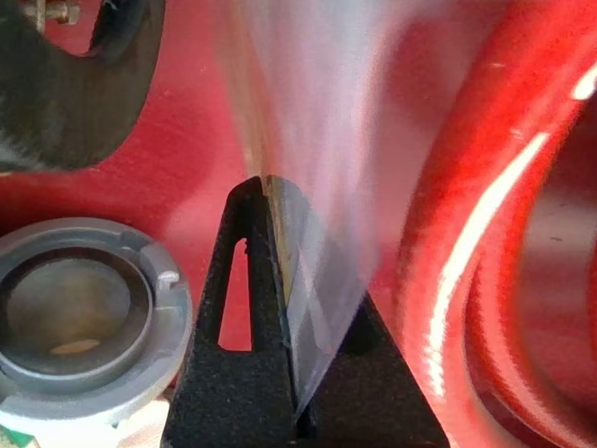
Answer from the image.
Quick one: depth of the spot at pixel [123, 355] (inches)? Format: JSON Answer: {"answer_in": 8.7}
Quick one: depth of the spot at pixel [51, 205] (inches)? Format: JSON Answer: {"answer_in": 10.1}
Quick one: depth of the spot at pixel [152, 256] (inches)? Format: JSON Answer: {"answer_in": 9.9}
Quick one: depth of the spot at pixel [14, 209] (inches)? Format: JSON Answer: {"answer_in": 10.0}
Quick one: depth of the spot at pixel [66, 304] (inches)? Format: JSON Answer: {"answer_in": 9.2}
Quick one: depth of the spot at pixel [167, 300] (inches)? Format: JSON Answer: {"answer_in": 9.5}
